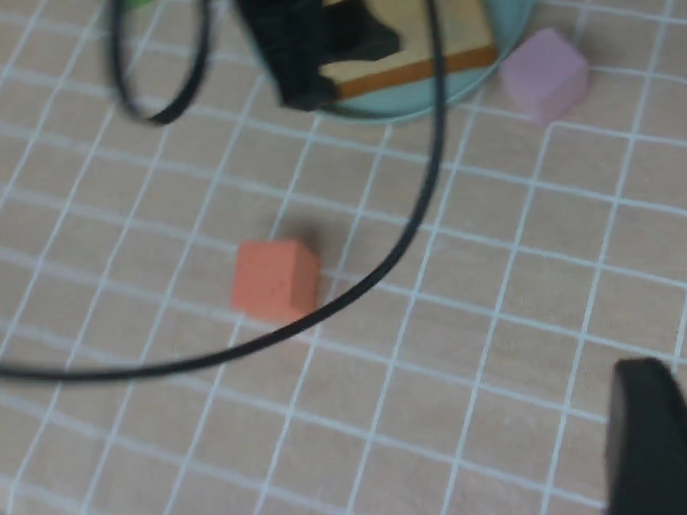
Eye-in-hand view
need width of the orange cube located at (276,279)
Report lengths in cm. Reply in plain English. For the orange cube located at (276,279), the width is 4.7 centimeters.
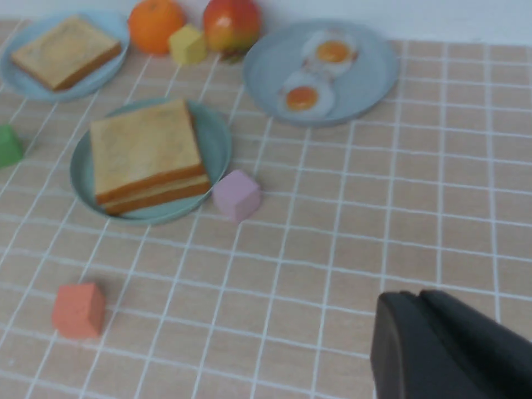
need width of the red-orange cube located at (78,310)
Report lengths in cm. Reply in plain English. For the red-orange cube located at (78,310), the width is 4.9 centimeters.
